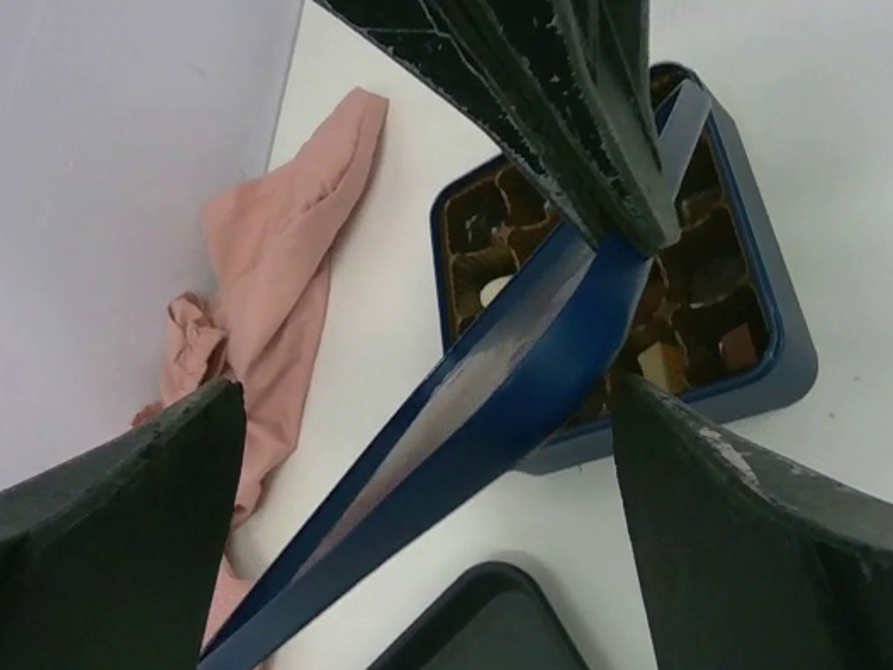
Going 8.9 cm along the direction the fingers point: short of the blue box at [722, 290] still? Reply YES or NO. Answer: YES
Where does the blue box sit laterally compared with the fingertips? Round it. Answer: 14 cm to the right
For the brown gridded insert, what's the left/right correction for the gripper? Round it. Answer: 13 cm to the right
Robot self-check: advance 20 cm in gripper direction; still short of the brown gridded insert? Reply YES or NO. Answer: NO
